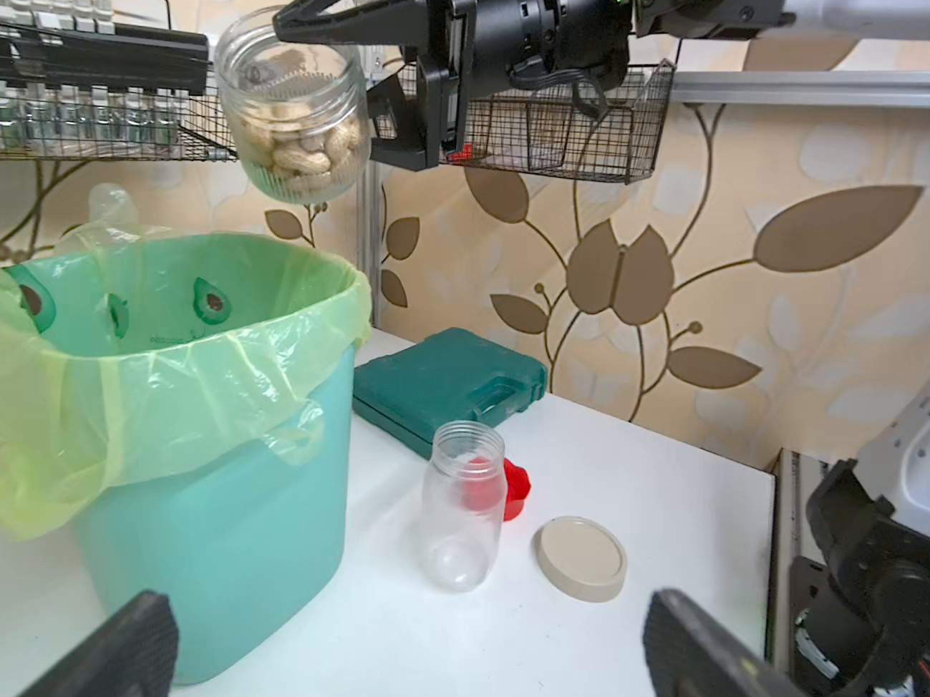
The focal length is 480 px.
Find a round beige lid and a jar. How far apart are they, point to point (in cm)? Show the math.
Round beige lid: pixel (581, 557), depth ≈ 44.8 cm
Jar: pixel (291, 89), depth ≈ 26.7 cm
Offset in the image plane ≈ 39.2 cm
Depth offset = 44.8 - 26.7 = 18.1 cm
Straight-line distance = √(offset in the image plane² + depth offset²) = √(39.2² + 18.1²) = 43.2 cm
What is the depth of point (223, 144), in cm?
51.6
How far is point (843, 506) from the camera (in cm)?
35.1
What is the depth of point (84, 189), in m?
0.56
